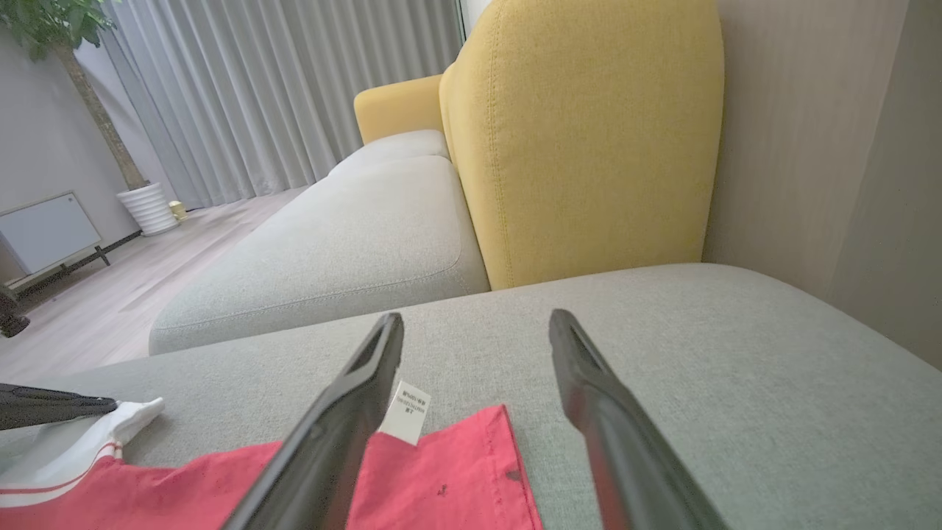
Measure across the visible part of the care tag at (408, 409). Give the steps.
True span ≈ 3.0 cm
Edges: (397, 437), (417, 389)
Span in the image = √((417 − 397)² + (437 − 389)²) = 52 px
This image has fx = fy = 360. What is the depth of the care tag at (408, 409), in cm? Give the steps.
Depth = focal length × true span ÷ span in the image = 360 × 3.0 ÷ 52 = 20.8 cm
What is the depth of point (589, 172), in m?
0.430
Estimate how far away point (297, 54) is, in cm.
301.1
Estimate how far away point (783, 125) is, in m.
0.370
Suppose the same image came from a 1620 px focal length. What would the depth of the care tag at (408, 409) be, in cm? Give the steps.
Depth = focal length × true span ÷ span in the image = 1620 × 3.0 ÷ 52 = 93.5 cm
